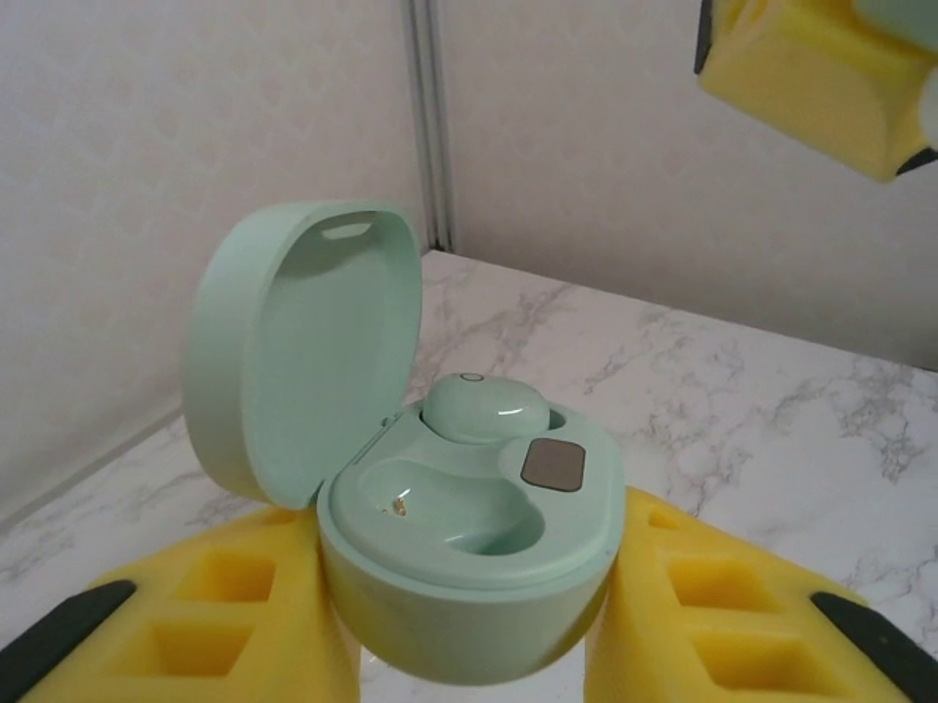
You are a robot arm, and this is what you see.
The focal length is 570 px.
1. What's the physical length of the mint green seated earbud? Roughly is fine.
~2 centimeters
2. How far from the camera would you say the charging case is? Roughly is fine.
~7 centimeters
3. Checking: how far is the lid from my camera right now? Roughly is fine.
~8 centimeters
